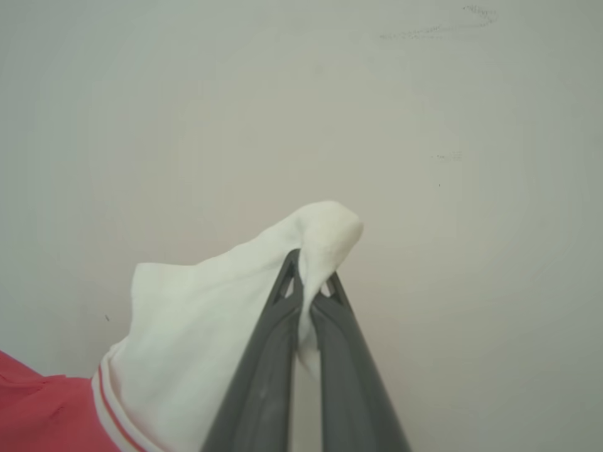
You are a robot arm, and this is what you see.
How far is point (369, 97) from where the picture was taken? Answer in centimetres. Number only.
29.3

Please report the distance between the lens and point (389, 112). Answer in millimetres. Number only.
287

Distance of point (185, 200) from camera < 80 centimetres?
Yes

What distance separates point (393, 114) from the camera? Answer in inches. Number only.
11.2

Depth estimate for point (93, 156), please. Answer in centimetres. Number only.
38.4

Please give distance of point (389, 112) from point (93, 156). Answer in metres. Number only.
0.343

